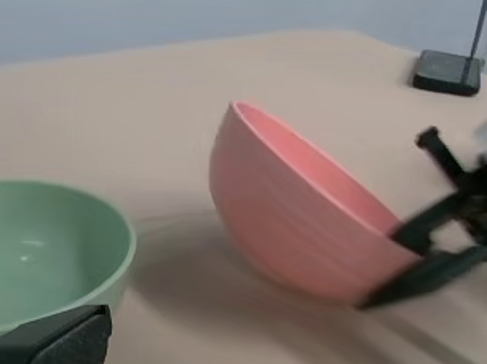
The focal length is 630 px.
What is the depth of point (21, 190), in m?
0.345
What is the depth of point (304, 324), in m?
0.337
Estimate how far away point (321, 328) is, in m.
0.336
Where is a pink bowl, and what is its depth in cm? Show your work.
Position in the image: (310, 227)
Edges: (214, 145), (378, 285)
Apparent size = √((378 - 214)² + (285 - 145)²) = 216 px
True size ≈ 10.9 cm
Distance from the camera = focal length × true size / apparent size = 630 × 10.9 / 216 = 31.8 cm
